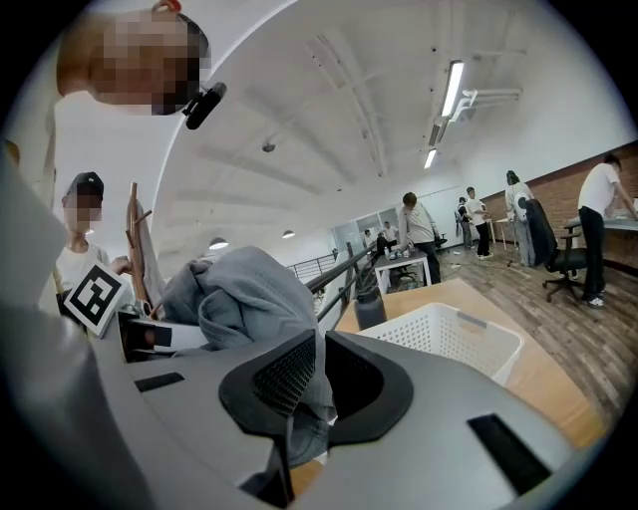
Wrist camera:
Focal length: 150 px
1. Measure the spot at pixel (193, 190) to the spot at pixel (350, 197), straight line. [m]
4.88 meters
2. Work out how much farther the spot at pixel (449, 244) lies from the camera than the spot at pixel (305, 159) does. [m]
0.87 meters
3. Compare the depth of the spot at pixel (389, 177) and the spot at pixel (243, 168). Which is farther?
the spot at pixel (389, 177)
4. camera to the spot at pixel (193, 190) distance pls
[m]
2.69 meters
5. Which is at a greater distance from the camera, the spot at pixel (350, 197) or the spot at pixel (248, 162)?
the spot at pixel (350, 197)
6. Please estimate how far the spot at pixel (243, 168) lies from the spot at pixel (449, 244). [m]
6.22 meters
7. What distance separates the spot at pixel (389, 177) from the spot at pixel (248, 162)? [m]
4.57 meters
